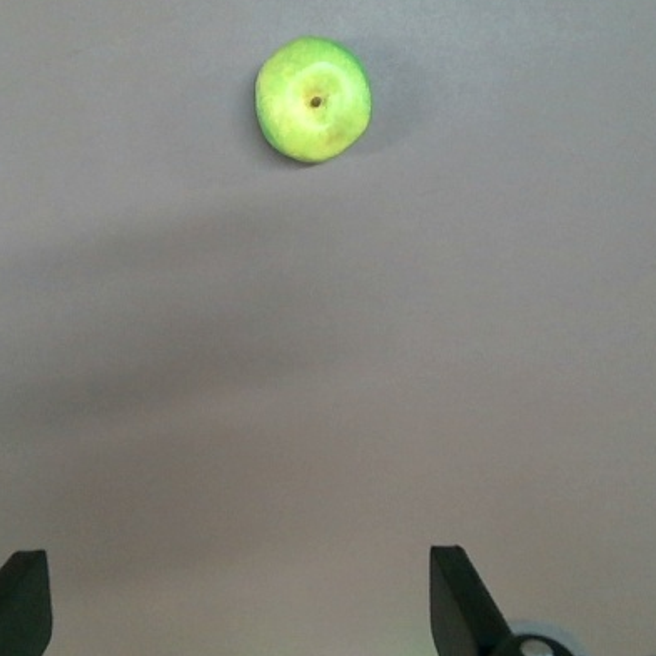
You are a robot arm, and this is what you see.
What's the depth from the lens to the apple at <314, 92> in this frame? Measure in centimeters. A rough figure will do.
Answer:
I'd estimate 42 centimeters.
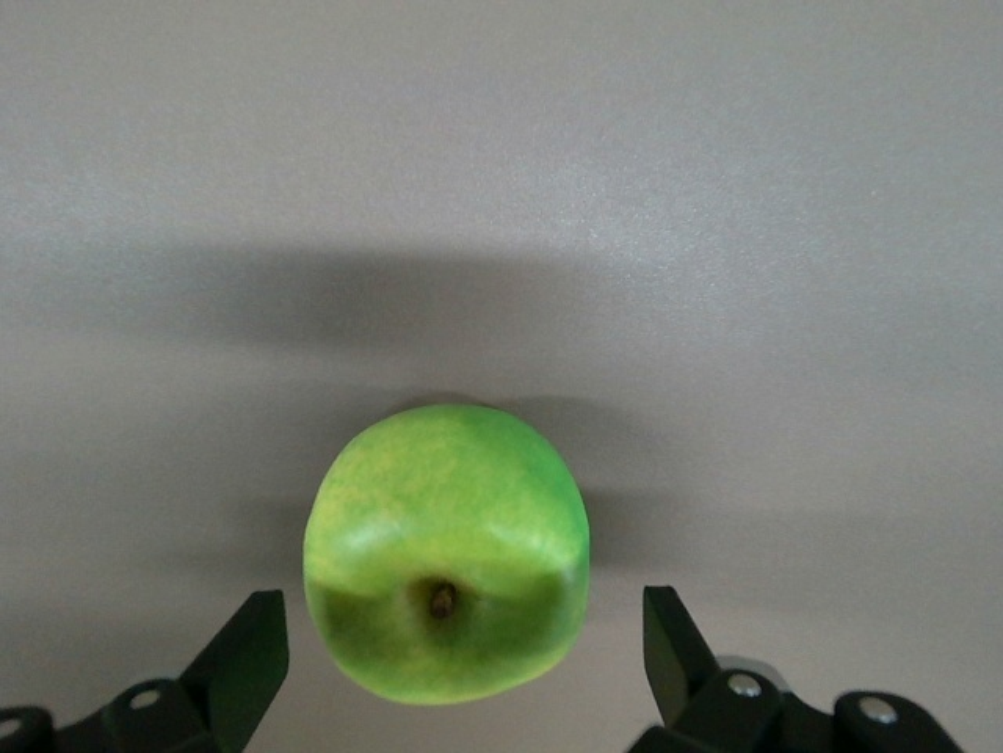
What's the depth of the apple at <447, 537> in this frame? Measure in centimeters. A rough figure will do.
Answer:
I'd estimate 15 centimeters.
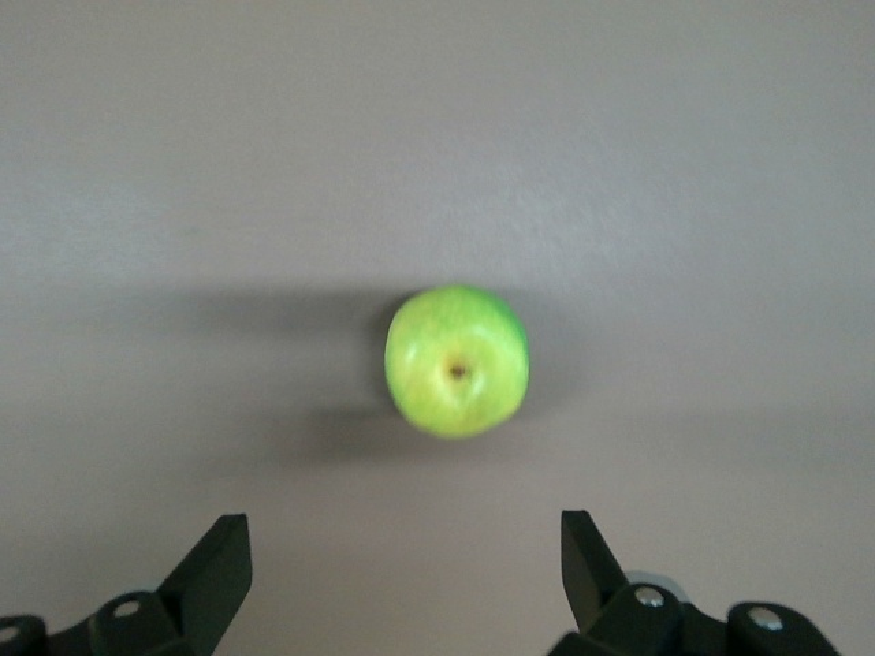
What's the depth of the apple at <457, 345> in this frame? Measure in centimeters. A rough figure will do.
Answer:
I'd estimate 27 centimeters.
